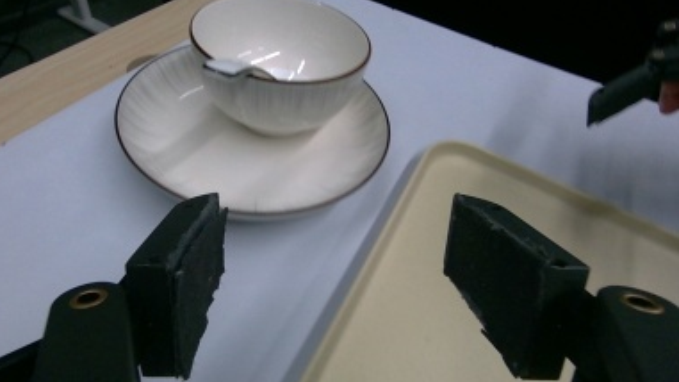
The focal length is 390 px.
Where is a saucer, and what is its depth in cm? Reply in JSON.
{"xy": [277, 175], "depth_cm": 25.6}
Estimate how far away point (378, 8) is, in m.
0.46
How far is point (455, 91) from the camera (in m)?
0.36
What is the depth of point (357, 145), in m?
0.28
